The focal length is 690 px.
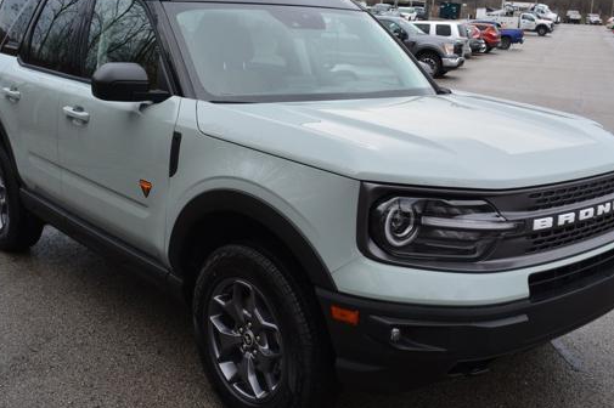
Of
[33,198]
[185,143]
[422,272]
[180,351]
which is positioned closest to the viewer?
[422,272]

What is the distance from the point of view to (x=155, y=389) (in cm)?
332

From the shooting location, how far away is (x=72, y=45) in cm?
411

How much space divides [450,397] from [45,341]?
2.18m

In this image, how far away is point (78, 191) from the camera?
3929 mm

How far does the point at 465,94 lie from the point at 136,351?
2.42 meters

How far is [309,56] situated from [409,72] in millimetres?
731

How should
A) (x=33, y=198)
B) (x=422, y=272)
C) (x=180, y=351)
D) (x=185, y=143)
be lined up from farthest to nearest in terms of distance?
(x=33, y=198) → (x=180, y=351) → (x=185, y=143) → (x=422, y=272)

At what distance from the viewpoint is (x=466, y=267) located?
2381mm

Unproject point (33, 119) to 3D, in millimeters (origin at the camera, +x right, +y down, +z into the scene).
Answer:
(-1707, -527, 4315)

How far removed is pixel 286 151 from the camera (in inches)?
104

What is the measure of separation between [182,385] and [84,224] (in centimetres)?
118

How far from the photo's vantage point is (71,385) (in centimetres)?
334

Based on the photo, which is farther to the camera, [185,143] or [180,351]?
[180,351]

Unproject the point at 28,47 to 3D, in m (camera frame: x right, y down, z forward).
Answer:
(-1.84, -1.03, 4.58)

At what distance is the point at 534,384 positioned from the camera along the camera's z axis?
3447 mm

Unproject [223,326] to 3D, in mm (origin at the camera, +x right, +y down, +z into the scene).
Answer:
(-372, 541, 3069)

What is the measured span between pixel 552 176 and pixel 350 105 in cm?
109

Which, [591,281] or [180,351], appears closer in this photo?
[591,281]

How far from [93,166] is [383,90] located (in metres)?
1.63

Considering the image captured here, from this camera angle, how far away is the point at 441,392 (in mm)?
3357

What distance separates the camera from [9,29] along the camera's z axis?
4901 millimetres

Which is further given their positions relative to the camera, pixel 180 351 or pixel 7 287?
pixel 7 287
